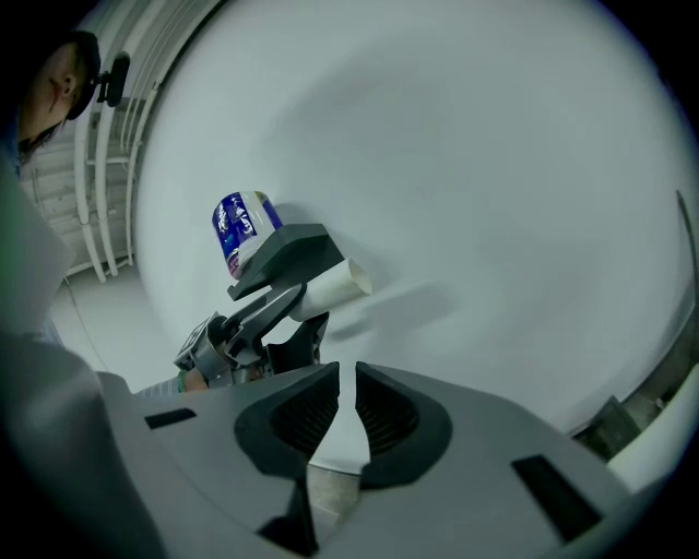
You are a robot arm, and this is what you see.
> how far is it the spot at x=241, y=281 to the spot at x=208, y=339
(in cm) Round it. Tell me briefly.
Straight-line distance, the spot at x=241, y=281 to the spot at x=208, y=339: 9cm.
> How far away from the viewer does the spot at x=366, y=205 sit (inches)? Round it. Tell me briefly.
From the viewpoint of this photo, the spot at x=366, y=205 is 8in away.
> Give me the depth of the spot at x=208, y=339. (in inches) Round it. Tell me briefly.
Relative to the camera, the spot at x=208, y=339 sits at a depth of 6in.
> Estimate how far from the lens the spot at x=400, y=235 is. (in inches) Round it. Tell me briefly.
The camera is separated from the spot at x=400, y=235 by 8in.
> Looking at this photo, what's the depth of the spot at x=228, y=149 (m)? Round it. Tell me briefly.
Along the camera's viewing axis, the spot at x=228, y=149 is 0.25m out.
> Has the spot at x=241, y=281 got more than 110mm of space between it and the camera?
Yes
